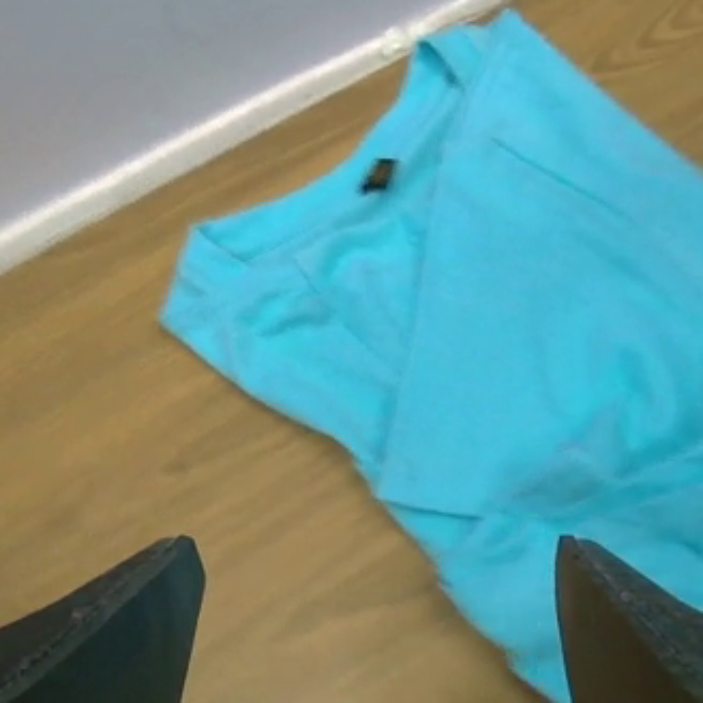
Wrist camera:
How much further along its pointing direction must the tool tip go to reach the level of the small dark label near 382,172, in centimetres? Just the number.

29

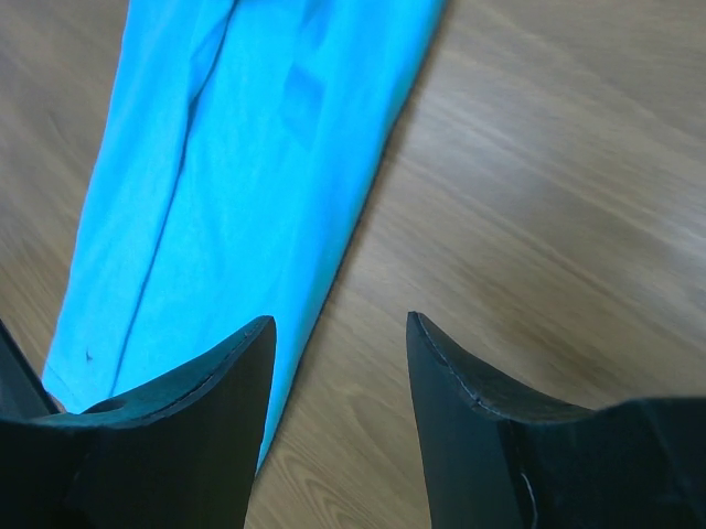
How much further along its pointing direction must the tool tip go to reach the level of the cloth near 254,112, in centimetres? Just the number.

16

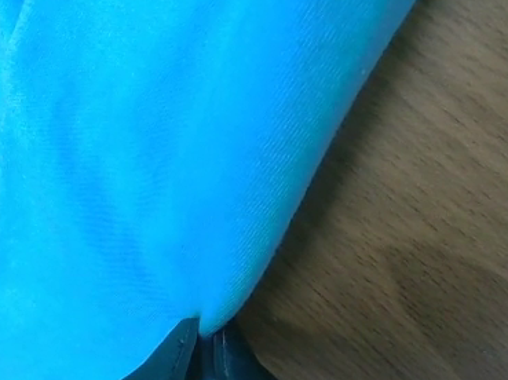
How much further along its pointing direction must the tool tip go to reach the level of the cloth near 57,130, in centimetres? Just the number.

3

